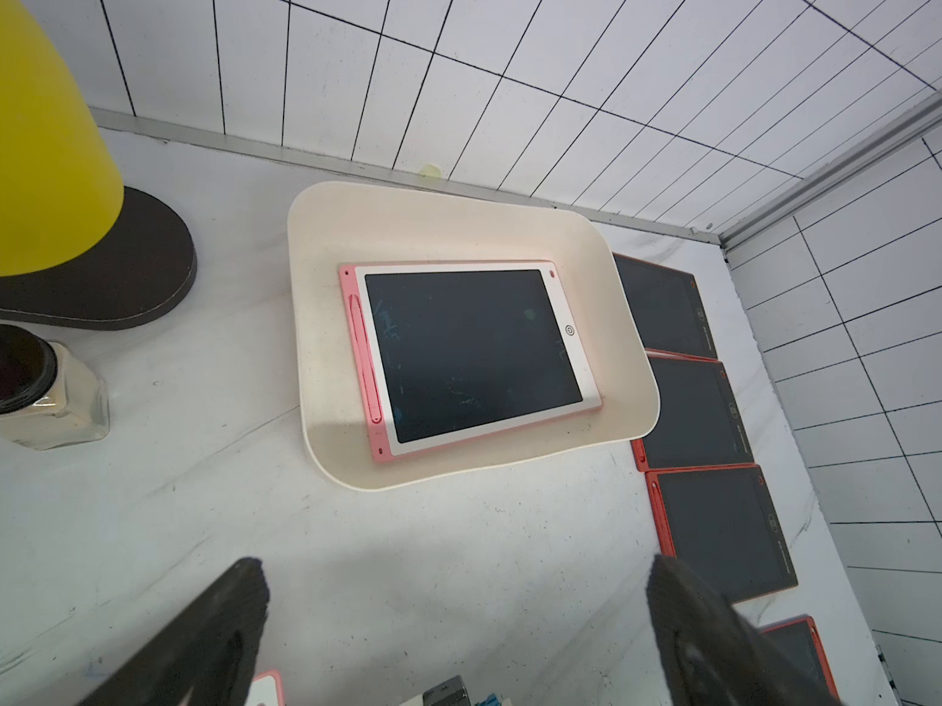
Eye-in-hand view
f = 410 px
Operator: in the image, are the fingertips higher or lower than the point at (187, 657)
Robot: higher
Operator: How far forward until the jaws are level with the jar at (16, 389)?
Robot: roughly 115 mm
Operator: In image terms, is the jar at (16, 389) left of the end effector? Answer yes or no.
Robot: yes
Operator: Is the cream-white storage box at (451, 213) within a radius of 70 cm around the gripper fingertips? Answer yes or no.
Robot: yes
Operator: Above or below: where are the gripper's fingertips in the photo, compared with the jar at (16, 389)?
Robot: below
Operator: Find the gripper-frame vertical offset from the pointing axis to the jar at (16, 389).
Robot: 26 mm down
